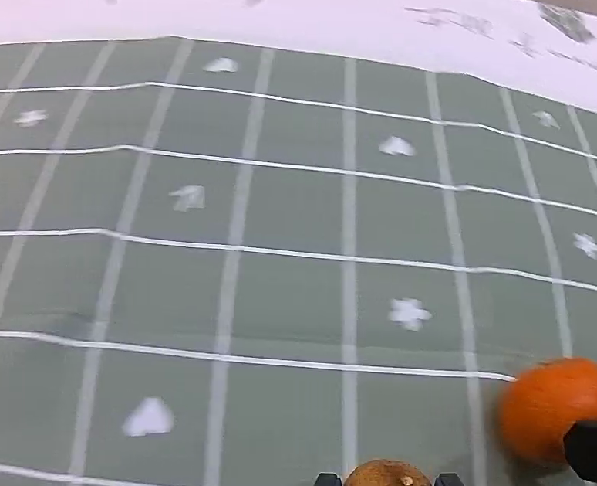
the mandarin at x=558, y=408 depth value: 16.9 centimetres
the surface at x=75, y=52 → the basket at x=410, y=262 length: not in frame
green tablecloth position in the image: x=84, y=298
estimated depth of the surface at x=318, y=259: 23.6 centimetres
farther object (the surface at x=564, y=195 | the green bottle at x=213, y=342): not in this picture
more distant: the surface at x=421, y=107 or the surface at x=517, y=44: the surface at x=517, y=44
